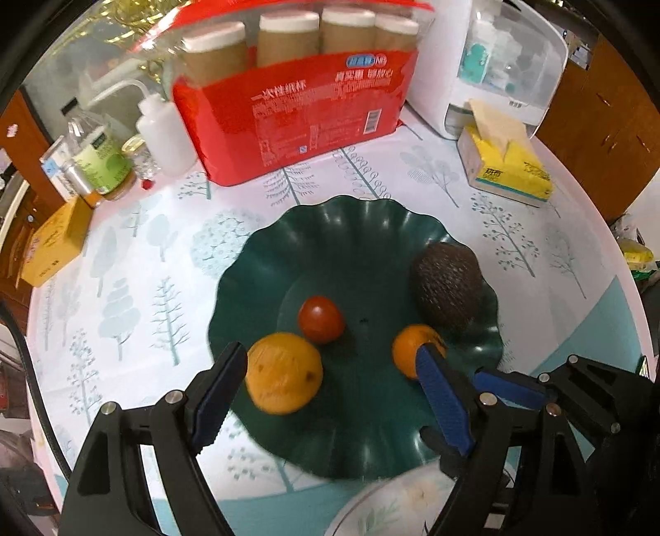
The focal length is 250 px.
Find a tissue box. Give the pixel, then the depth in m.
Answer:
(507,169), 0.241 m

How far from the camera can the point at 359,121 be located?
27.4cm

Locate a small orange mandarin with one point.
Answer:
[413, 349]

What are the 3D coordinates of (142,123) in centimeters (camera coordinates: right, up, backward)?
(-24.2, 20.4, -21.5)

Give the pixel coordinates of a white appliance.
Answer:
[495, 62]

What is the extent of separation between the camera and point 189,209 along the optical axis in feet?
0.890

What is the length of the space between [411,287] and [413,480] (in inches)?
6.47

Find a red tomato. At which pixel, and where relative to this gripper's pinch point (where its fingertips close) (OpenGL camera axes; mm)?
(321, 318), offset (-5, 7, -49)

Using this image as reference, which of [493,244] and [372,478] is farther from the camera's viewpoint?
[493,244]

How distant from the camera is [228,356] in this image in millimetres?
98

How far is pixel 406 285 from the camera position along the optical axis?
217 millimetres

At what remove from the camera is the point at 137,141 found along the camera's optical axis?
254 mm

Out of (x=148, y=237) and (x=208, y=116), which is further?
(x=148, y=237)

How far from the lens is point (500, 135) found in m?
0.228

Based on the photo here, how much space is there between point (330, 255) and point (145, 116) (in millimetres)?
305

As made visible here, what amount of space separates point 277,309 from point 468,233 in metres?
0.220

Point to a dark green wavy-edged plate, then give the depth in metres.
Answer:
[330, 248], 0.232 metres

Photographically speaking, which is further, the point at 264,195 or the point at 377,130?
the point at 377,130

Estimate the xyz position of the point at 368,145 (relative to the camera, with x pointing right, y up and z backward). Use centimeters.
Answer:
(5.5, 18.7, -31.6)

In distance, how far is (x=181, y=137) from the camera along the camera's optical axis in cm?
26.8

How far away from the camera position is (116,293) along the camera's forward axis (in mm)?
224

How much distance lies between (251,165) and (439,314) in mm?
250

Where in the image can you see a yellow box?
(54,243)
